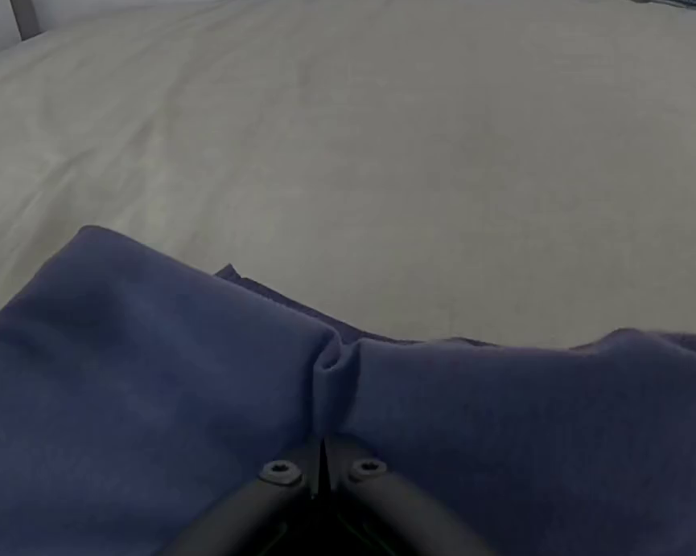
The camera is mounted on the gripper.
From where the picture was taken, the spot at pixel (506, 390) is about 125 millimetres away.
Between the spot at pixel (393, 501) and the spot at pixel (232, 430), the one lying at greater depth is the spot at pixel (232, 430).
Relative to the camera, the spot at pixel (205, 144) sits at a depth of 275 millimetres.
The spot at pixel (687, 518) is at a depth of 98 millimetres.
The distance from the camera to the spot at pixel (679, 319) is 149 millimetres.
